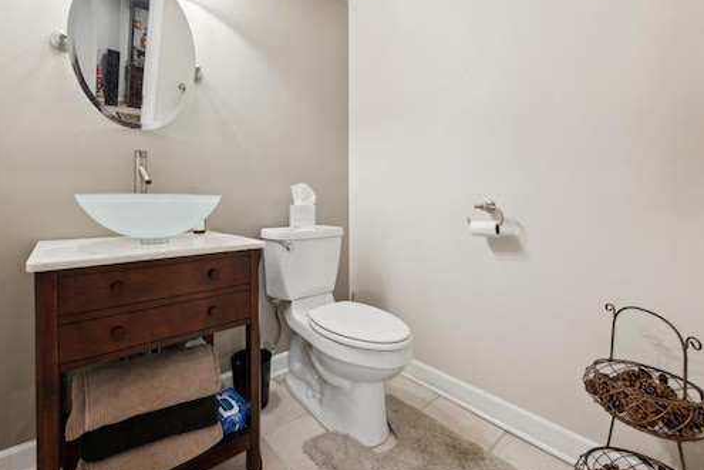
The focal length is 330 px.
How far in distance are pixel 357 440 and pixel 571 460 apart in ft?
2.52

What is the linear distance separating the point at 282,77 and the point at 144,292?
4.29 ft

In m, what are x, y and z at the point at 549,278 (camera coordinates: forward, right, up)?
(1.38, 0.74, -0.16)

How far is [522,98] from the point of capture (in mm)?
1374

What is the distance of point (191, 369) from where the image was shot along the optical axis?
3.29ft

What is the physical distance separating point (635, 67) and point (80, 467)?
205 centimetres

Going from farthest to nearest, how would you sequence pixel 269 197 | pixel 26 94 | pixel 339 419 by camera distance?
pixel 269 197 → pixel 339 419 → pixel 26 94

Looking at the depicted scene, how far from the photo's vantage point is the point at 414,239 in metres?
1.78

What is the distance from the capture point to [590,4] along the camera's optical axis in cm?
120

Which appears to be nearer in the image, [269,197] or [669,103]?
[669,103]

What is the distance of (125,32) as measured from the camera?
1.14 metres

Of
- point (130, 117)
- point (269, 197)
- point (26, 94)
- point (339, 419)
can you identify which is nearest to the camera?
point (26, 94)

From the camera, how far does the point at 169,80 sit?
1269 millimetres

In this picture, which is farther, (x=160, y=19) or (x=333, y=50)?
(x=333, y=50)

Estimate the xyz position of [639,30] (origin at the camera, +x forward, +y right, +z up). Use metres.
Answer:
(1.13, 0.91, 0.66)

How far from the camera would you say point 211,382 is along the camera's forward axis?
103 centimetres

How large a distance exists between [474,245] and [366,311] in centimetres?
57

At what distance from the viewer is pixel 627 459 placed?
1.23 m

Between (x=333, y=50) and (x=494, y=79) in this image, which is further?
(x=333, y=50)

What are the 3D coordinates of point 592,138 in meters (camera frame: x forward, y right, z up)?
(1.24, 0.83, 0.35)

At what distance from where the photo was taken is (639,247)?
120cm

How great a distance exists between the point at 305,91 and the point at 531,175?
47.2 inches

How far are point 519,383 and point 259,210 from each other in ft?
4.53
